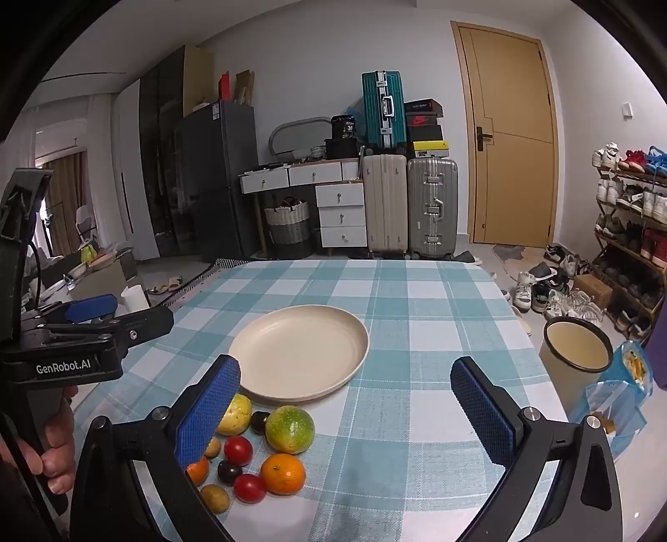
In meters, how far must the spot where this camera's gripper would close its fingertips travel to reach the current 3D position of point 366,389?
0.182

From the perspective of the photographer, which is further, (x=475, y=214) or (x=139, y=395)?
(x=475, y=214)

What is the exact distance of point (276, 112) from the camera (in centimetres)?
187.6

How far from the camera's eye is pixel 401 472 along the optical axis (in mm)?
187

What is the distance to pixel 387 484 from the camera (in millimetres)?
178

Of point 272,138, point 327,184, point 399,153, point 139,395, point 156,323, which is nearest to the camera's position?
point 156,323

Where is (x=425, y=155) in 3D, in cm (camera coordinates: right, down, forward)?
(55.5, -92.8, 155.4)

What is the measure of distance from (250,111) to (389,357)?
247.4cm

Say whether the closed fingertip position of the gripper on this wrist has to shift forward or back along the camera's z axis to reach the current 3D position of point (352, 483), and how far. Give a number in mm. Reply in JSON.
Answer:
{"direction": "forward", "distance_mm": 53}

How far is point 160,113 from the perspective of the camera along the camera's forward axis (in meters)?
1.599

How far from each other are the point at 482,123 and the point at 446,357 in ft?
7.217

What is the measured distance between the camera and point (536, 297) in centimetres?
109.6

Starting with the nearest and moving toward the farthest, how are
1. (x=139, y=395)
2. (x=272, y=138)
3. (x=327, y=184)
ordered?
(x=139, y=395) < (x=327, y=184) < (x=272, y=138)

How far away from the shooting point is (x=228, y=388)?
0.093 m

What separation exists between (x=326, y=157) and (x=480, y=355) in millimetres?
1778

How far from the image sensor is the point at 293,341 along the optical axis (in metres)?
0.374

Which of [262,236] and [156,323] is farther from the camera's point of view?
[262,236]

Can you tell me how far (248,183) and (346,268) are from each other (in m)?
1.565

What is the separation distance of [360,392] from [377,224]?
1.585 metres

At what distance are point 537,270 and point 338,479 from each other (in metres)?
1.732

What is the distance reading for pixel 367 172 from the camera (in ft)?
5.236

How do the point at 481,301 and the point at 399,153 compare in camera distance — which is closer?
the point at 481,301

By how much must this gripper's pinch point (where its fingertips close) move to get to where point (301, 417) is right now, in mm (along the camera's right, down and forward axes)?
(-42, 82, 84)

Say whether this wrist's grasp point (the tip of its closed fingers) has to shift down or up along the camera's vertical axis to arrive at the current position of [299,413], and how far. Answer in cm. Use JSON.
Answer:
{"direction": "down", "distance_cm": 8.0}

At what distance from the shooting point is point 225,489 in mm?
168

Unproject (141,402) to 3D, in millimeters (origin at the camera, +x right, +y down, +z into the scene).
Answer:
(-296, 165, 254)

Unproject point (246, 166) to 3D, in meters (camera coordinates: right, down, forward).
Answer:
(-0.871, -1.082, 1.954)
